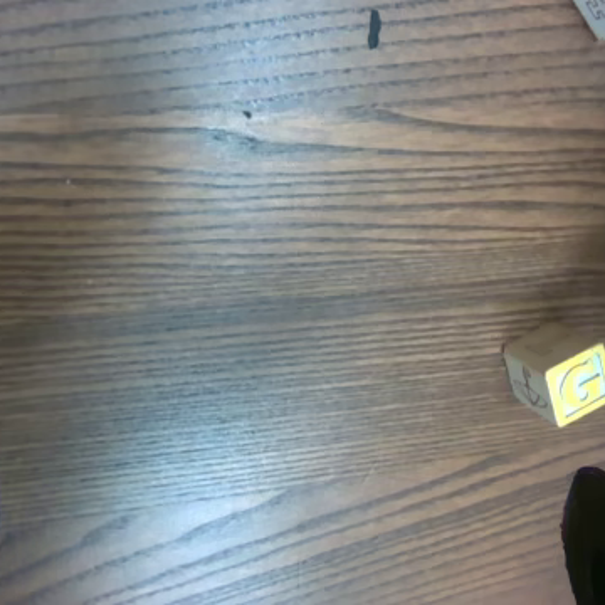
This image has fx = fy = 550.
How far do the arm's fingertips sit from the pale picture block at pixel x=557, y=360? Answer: Close to 178 millimetres.
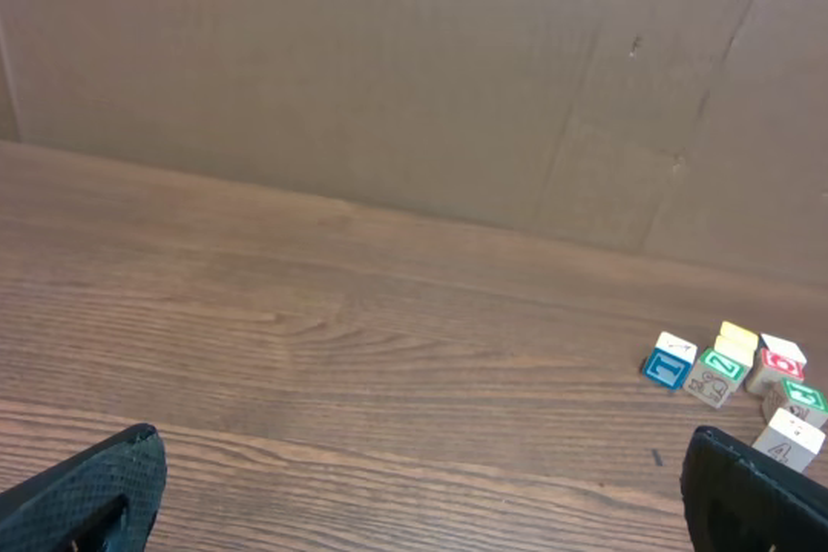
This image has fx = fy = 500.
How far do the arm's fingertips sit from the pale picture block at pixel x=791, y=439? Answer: Close to 356 millimetres.
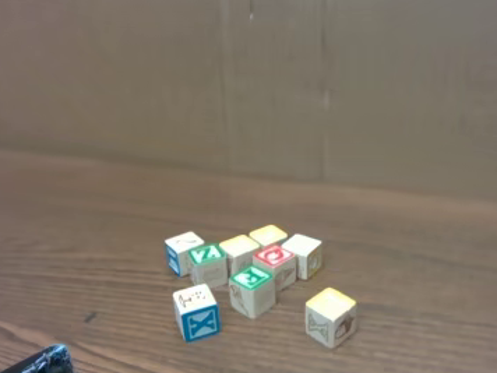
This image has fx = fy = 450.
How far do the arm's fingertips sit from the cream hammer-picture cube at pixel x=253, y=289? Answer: Close to 286 millimetres.
